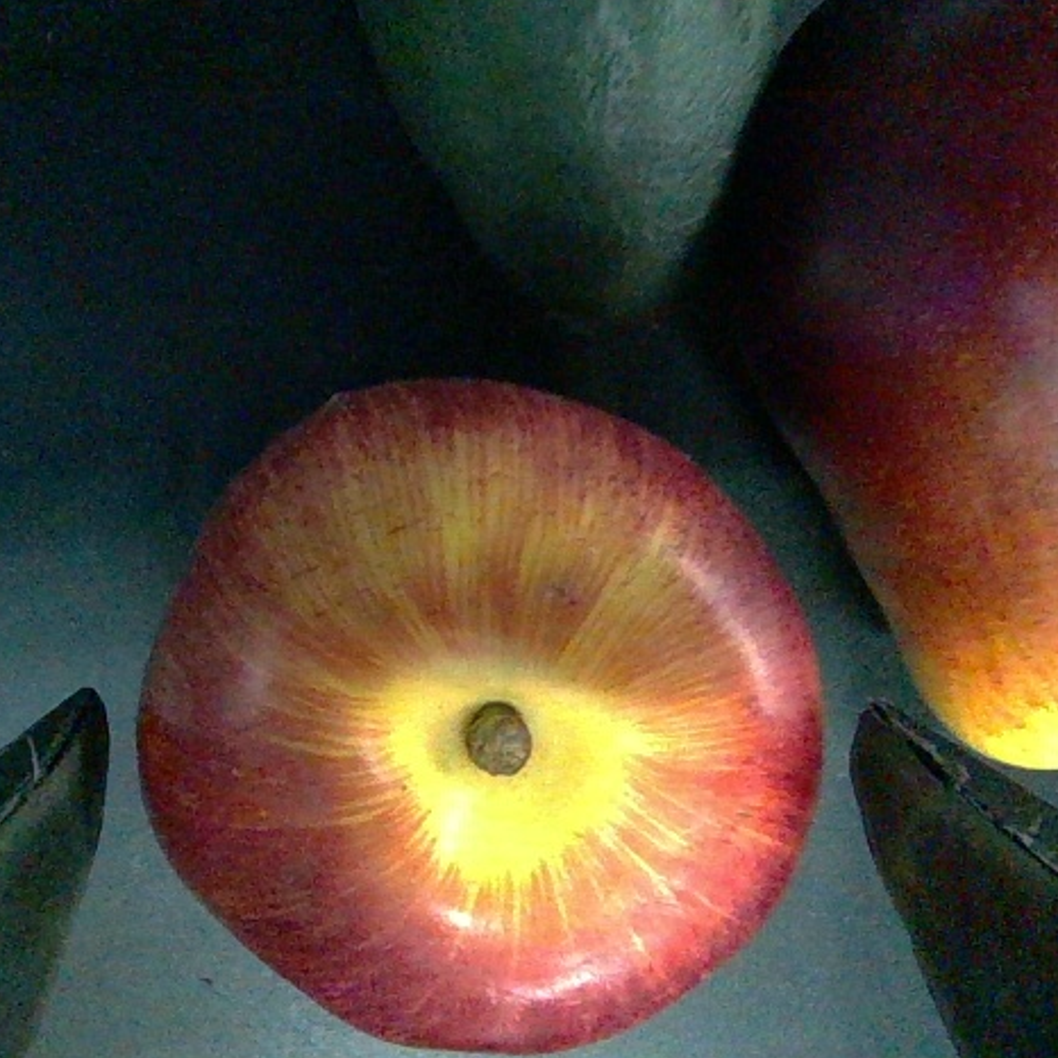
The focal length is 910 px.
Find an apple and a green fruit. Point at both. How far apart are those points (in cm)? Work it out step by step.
Apple: at (482, 720), depth ≈ 8.8 cm
Green fruit: at (586, 107), depth ≈ 10.3 cm
Offset across the image ≈ 6.8 cm
Depth offset = 10.3 - 8.8 = 1.5 cm
Straight-line distance = √(offset across the image² + depth offset²) = √(6.8² + 1.5²) = 7.0 cm
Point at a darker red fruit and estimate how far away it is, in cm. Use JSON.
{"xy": [950, 380], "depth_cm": 10.9}
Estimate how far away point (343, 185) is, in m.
0.140
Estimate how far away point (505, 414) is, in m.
0.091
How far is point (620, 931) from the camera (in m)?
0.088
